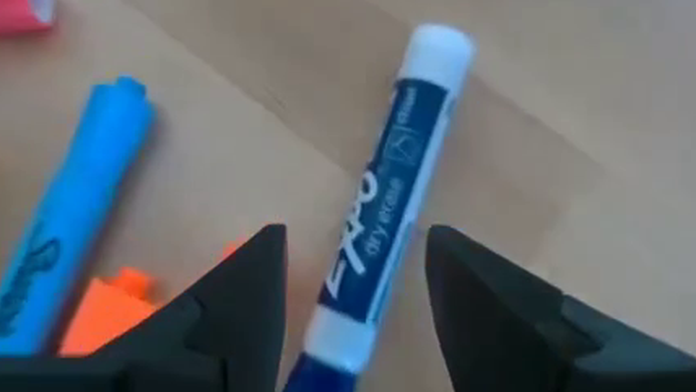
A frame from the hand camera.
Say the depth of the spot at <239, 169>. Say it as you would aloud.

fifteen centimetres

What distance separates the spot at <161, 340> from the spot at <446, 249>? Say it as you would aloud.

five centimetres

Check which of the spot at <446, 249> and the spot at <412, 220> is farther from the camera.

the spot at <412, 220>

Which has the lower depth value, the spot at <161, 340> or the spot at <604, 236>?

the spot at <161, 340>

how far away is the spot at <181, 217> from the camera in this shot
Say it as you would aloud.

fifteen centimetres

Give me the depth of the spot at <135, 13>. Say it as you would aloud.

sixteen centimetres

